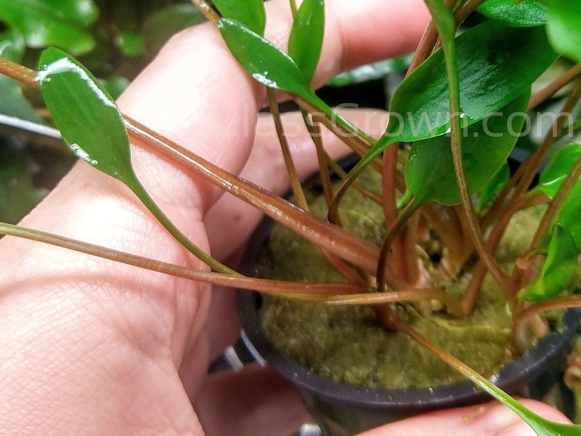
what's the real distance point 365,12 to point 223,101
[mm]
Around 41 mm.
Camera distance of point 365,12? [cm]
Looks like 18.9 cm.
